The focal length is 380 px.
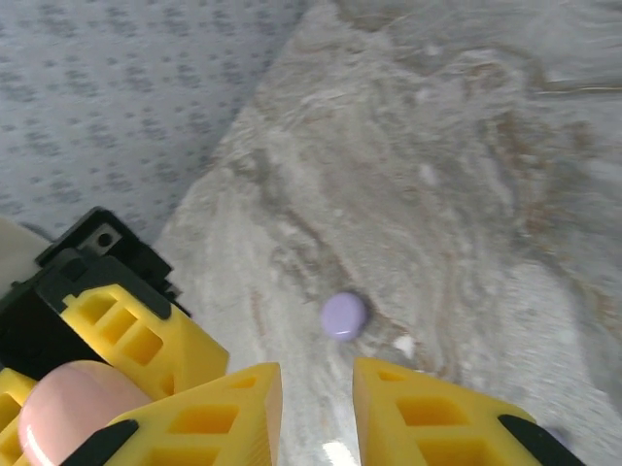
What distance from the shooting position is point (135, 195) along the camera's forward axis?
2.332 feet

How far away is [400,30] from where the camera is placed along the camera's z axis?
1.705 feet

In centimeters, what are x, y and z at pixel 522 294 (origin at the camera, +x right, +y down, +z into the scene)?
(16.9, 5.0, 30.4)

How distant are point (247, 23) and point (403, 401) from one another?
77.0cm

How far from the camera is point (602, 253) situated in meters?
0.28

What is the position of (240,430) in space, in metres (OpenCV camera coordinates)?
(-0.012, 0.032, 0.061)

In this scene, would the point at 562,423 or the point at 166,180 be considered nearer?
the point at 562,423

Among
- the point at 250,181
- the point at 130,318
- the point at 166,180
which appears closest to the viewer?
the point at 130,318

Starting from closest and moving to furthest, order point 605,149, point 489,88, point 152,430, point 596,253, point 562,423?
point 152,430
point 562,423
point 596,253
point 605,149
point 489,88

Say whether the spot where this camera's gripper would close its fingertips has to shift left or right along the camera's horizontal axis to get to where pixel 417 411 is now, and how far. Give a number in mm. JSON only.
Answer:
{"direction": "right", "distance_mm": 19}

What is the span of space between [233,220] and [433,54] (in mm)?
361

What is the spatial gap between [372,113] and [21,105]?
520 millimetres

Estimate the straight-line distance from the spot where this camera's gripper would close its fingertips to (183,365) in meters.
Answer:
0.04

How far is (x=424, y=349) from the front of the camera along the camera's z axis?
1.099 feet

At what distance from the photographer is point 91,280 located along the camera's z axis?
0.13 metres

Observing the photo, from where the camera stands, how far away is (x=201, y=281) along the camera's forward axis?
57.9 centimetres

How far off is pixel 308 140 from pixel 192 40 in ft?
1.01

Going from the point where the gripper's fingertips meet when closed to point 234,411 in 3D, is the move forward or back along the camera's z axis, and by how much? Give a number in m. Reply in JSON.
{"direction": "back", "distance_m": 0.024}

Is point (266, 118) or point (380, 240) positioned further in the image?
point (266, 118)

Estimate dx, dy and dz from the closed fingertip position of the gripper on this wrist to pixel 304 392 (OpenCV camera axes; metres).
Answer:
(-0.010, 0.131, 0.300)

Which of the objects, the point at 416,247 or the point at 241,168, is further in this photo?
the point at 241,168

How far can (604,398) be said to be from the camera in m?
0.25

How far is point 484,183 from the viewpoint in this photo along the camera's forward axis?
360 millimetres

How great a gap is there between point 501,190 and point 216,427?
1.127 feet

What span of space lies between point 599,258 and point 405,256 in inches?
6.20

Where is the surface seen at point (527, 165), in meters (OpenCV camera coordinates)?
(0.194, -0.061, 0.341)

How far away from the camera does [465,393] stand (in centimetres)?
7.1
